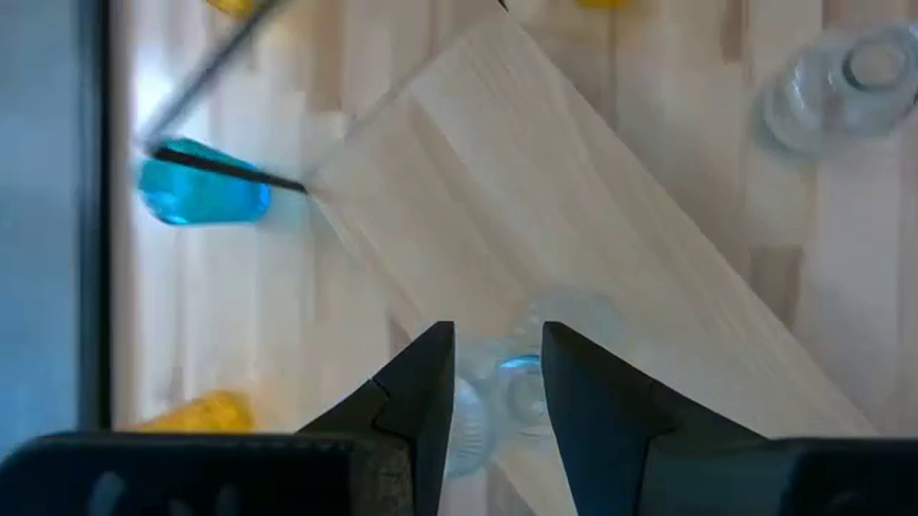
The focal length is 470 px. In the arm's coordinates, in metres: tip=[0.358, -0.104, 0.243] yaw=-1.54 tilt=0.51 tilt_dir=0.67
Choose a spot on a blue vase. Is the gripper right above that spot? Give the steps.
Blue vase: at (192, 195)
Going straight down, the gripper lands at: (578, 306)
Error right in the picture ≈ -0.280 m
Error up in the picture ≈ 0.084 m
Picture right, in the arm's axes = (cos(yaw), sin(yaw)) = (cos(-1.54), sin(-1.54)) = (0.031, -1.000)
Picture up, in the arm's axes = (-sin(yaw), cos(yaw)) = (1.000, 0.031)
Move = error right × picture right + error up × picture up = -0.280 × (0.031, -1.000) + 0.084 × (1.000, 0.031) = (0.075, 0.283) m
New position = tip + move = (0.358, -0.104) + (0.075, 0.283) = (0.433, 0.179) m
Distance to move = √(0.075² + 0.283²) = 0.293 m
Lined up (within 0.02 m)? 0.293 ≥ 0.02, so no
